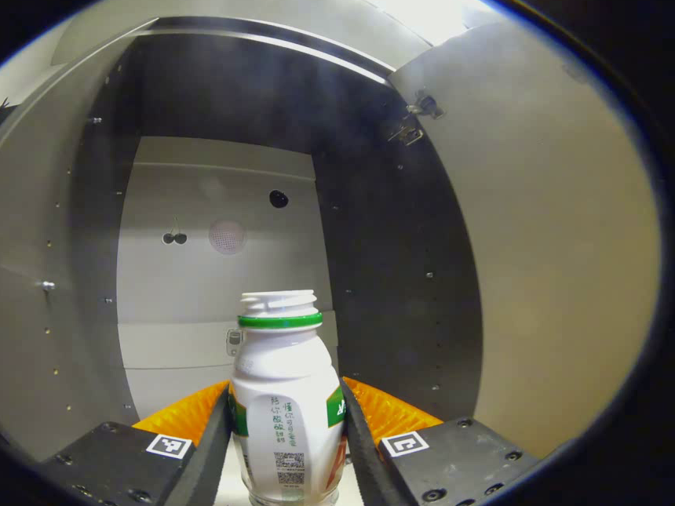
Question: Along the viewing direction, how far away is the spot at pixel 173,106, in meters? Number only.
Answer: 0.267

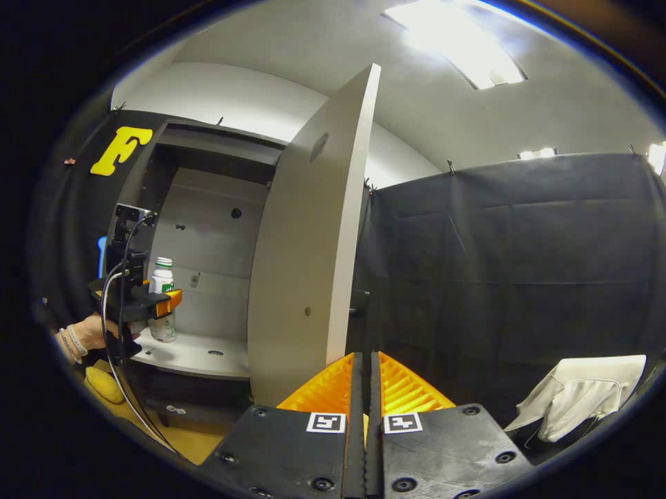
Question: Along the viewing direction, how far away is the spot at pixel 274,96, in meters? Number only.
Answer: 1.565

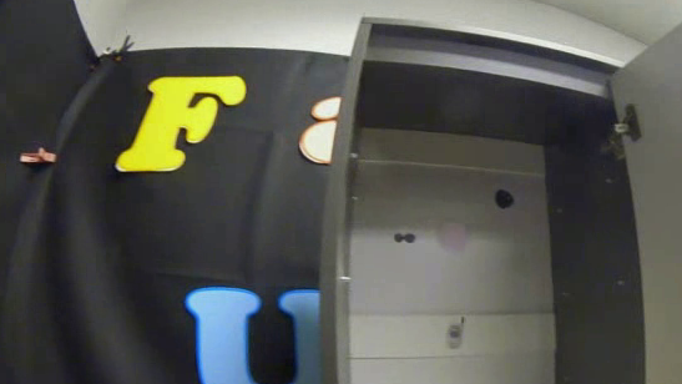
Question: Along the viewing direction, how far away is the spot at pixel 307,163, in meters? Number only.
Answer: 0.922

